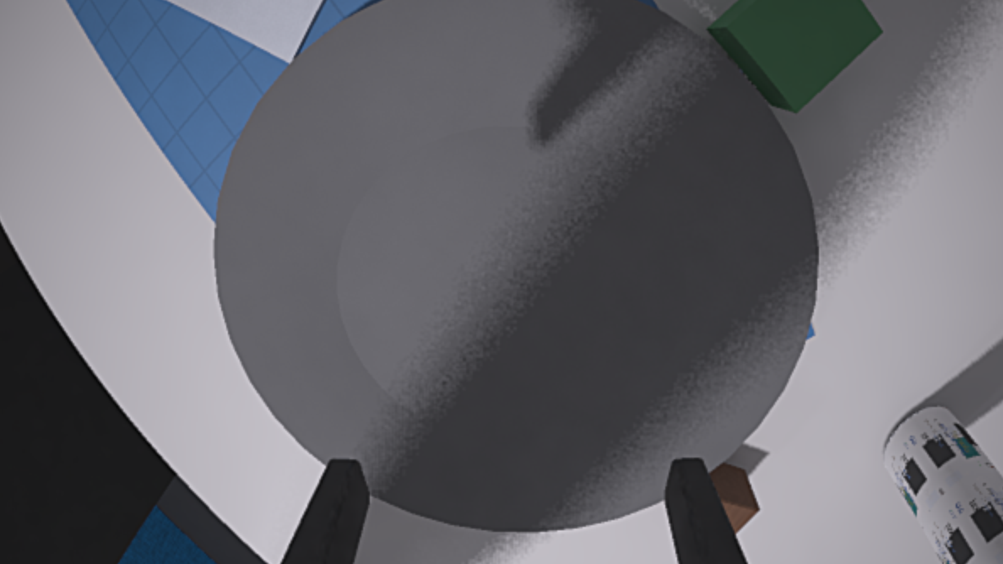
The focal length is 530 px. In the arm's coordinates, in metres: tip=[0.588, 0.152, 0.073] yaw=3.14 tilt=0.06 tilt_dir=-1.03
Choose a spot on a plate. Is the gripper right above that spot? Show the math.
Plate: pixel (515, 252)
Spot straight below the gripper: (531, 262)
Error right in the picture ≈ -0.007 m
Error up in the picture ≈ 0.005 m
Picture right, in the arm's axes = (cos(yaw), sin(yaw)) = (cos(3.14), sin(3.14)) = (-1.000, 0.002)
Picture up, in the arm's axes = (-sin(yaw), cos(yaw)) = (-0.002, -1.000)
Move = error right × picture right + error up × picture up = -0.007 × (-1.000, 0.002) + 0.005 × (-0.002, -1.000) = (0.007, -0.005) m
Goal = tip + move = (0.588, 0.152) + (0.007, -0.005) = (0.595, 0.147) m
Length of the move = √(0.007² + (-0.005)²) = 0.009 m
Lined up (within 0.02 m)? 0.009 < 0.02, so yes
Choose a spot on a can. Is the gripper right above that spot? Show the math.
Can: pixel (973, 522)
Spot straight below the gripper: (531, 262)
Error right in the picture ≈ 0.211 m
Error up in the picture ≈ -0.093 m
Picture right, in the arm's axes = (cos(yaw), sin(yaw)) = (cos(3.14), sin(3.14)) = (-1.000, 0.002)
Picture up, in the arm's axes = (-sin(yaw), cos(yaw)) = (-0.002, -1.000)
Move = error right × picture right + error up × picture up = 0.211 × (-1.000, 0.002) + (-0.093) × (-0.002, -1.000) = (-0.211, 0.093) m
Goal = tip + move = (0.588, 0.152) + (-0.211, 0.093) = (0.377, 0.245) m
Length of the move = √((-0.211)² + 0.093²) = 0.231 m
Lined up (within 0.02 m)? 0.231 ≥ 0.02, so no
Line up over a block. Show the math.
Block: pixel (796, 29)
Spot straight below the gripper: (531, 262)
Error right in the picture ≈ 0.091 m
Error up in the picture ≈ 0.096 m
Picture right, in the arm's axes = (cos(yaw), sin(yaw)) = (cos(3.14), sin(3.14)) = (-1.000, 0.002)
Picture up, in the arm's axes = (-sin(yaw), cos(yaw)) = (-0.002, -1.000)
Move = error right × picture right + error up × picture up = 0.091 × (-1.000, 0.002) + 0.096 × (-0.002, -1.000) = (-0.091, -0.096) m
Goal = tip + move = (0.588, 0.152) + (-0.091, -0.096) = (0.497, 0.056) m
Length of the move = √((-0.091)² + (-0.096)²) = 0.132 m
Lined up already (within 0.02 m)? 0.132 ≥ 0.02, so no
